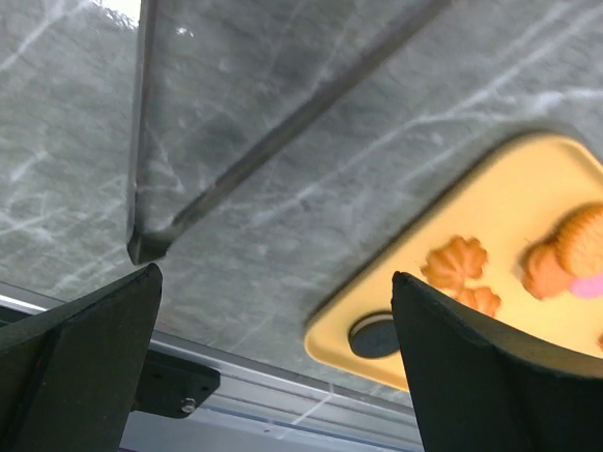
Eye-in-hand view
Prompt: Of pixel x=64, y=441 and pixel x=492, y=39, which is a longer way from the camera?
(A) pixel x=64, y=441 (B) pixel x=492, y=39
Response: B

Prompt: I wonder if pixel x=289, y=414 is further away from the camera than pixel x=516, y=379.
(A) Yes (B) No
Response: A

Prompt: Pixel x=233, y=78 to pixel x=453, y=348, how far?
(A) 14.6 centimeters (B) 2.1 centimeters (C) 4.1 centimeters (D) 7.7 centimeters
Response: A

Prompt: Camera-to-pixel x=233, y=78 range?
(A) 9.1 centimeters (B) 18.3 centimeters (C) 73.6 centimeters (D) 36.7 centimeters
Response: B

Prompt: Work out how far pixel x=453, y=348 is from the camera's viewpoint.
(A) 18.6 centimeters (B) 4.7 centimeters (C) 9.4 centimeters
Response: C

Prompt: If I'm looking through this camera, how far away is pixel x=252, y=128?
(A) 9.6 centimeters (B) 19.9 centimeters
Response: B

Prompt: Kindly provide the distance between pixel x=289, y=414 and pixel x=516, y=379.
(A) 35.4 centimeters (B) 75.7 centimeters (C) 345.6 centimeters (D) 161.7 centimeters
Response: A

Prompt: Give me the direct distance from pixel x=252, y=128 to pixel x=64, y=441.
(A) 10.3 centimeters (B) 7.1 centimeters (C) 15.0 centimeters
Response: C

